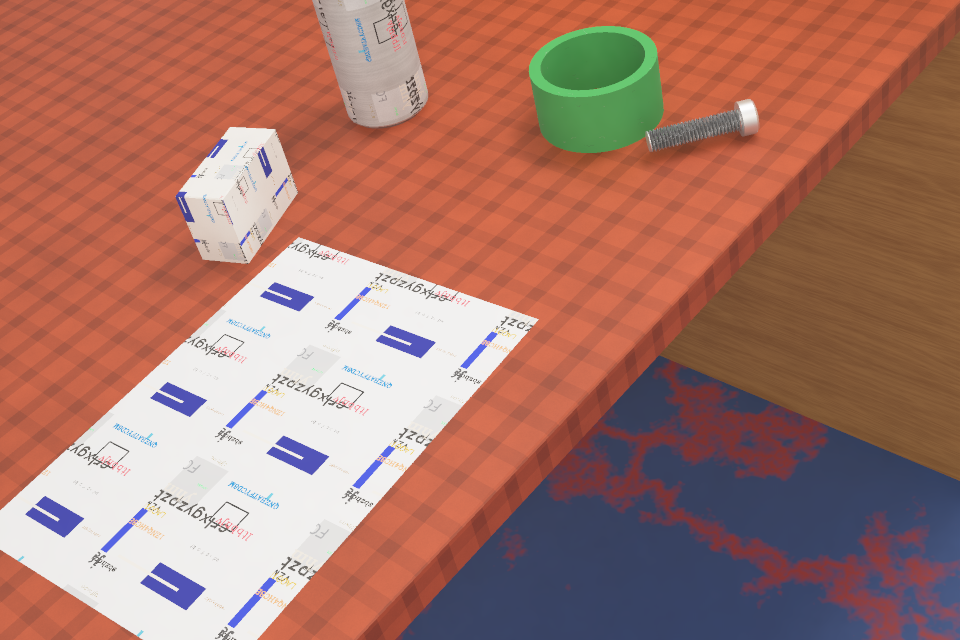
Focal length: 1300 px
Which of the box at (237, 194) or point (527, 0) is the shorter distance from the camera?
The box at (237, 194) is closer.

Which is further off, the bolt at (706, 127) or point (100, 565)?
Farther: the bolt at (706, 127)

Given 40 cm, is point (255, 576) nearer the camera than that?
nope

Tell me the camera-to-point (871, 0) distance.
Somewhere near 101.2 cm.

